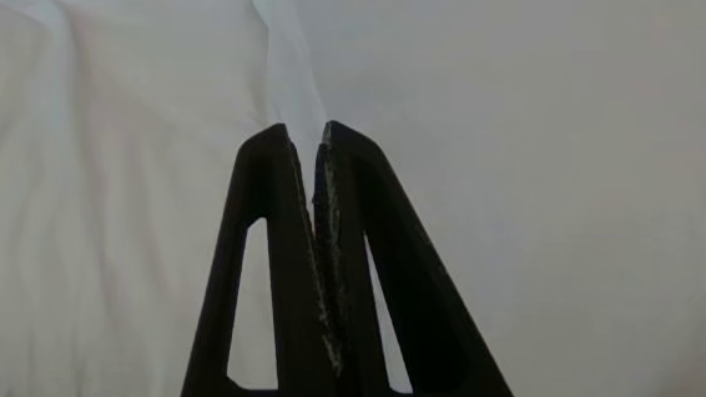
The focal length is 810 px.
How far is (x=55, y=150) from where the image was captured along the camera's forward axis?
1.341 ft

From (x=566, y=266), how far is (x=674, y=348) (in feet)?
0.112

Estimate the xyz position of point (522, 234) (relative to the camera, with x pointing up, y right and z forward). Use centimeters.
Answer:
(-1.0, 4.9, 24.7)

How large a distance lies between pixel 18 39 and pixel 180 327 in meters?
0.249

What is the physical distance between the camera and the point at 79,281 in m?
0.354

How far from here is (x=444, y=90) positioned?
285mm

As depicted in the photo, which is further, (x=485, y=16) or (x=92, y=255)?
(x=92, y=255)

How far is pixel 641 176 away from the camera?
0.240 metres

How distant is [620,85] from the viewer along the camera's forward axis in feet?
0.839

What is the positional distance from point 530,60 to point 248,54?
24.7 centimetres

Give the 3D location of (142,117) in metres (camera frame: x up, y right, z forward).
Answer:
(0.044, -0.117, 0.433)

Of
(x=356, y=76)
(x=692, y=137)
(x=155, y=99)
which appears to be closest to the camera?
(x=692, y=137)

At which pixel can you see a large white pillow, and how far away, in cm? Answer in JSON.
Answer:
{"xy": [638, 43], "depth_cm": 26.1}

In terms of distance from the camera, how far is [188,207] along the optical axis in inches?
15.22

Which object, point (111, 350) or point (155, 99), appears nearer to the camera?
point (111, 350)

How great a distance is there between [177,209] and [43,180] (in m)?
0.074

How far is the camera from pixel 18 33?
1.602 feet

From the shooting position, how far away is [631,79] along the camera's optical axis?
0.256 meters
